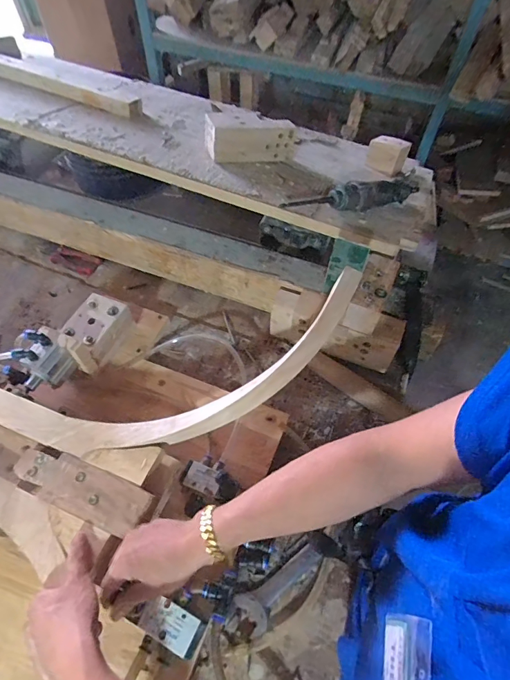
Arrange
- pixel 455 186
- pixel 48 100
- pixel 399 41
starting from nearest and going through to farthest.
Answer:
pixel 48 100, pixel 399 41, pixel 455 186

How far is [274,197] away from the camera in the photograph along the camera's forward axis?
697 millimetres

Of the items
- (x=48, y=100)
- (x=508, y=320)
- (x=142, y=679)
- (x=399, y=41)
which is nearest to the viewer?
(x=142, y=679)

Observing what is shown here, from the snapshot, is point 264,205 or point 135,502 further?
point 264,205

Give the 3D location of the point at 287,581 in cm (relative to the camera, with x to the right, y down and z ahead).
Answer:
(4.4, 32.9, 52.6)

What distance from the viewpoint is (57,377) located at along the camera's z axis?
60.2 cm

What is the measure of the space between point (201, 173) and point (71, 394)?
455 mm

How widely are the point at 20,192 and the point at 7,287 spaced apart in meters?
0.209

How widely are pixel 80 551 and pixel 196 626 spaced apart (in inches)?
6.46

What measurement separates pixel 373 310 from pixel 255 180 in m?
0.343

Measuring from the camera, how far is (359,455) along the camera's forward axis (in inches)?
14.82

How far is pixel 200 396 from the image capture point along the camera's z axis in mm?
649

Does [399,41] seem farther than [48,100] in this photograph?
Yes

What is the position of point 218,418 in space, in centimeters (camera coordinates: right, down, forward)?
(-5.1, 10.9, 53.8)

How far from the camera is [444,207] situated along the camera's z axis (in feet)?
5.205

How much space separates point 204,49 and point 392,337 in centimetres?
151.4

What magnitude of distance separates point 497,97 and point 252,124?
953mm

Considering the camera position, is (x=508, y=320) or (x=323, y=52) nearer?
(x=323, y=52)

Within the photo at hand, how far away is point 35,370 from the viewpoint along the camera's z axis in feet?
1.886

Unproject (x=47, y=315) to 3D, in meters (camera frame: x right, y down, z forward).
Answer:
(-0.415, -0.049, 0.773)

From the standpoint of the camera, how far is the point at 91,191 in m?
0.927

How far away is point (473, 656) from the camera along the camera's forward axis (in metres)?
0.215

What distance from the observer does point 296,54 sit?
4.824 ft
